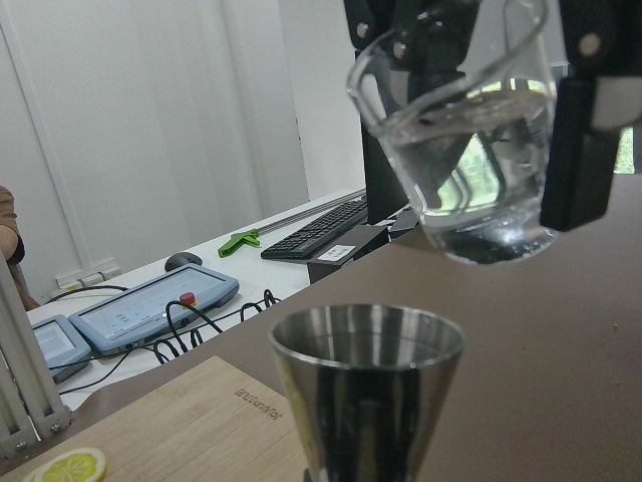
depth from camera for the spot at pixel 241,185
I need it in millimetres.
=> 2598 mm.
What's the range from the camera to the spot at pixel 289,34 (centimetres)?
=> 219.7 cm.
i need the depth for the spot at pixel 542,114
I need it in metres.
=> 0.153 m.
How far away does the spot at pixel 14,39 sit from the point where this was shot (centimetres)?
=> 200.9 cm.
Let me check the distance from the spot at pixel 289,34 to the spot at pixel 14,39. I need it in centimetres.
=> 120.0 cm.
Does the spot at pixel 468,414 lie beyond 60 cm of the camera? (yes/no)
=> No.
